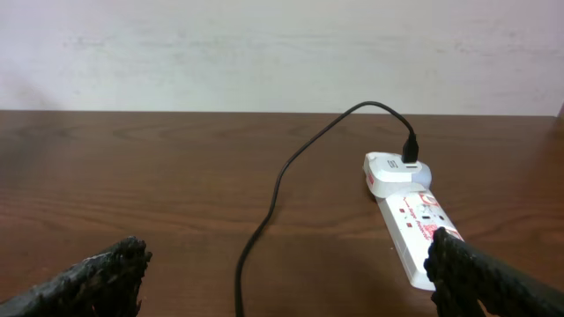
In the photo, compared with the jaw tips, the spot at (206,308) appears lower.
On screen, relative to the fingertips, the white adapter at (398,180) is higher.
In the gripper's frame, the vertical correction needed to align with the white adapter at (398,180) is 3.2 in down.
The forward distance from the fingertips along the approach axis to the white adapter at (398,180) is 8.0 in.
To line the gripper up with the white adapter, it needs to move 5.1 in right.
